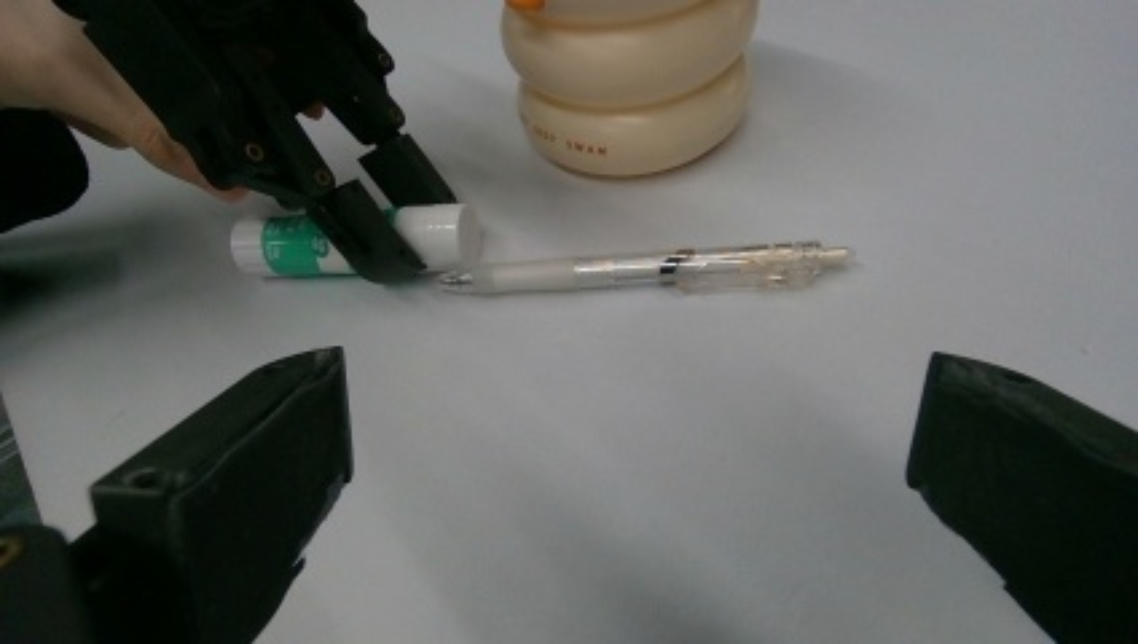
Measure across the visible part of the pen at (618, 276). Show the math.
True size: about 14.4 cm
Endpoints: (441, 289), (846, 261)
Apparent size = sqrt((846 - 441)^2 + (289 - 261)^2) = 406 px
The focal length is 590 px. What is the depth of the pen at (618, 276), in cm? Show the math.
Distance from the camera = focal length * true size / apparent size = 590 * 14.4 / 406 = 20.9 cm
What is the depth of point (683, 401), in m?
0.177
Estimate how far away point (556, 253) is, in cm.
22.6
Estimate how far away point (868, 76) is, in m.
0.268
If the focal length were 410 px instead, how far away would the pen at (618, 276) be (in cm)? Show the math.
Distance from the camera = focal length * true size / apparent size = 410 * 14.4 / 406 = 14.5 cm
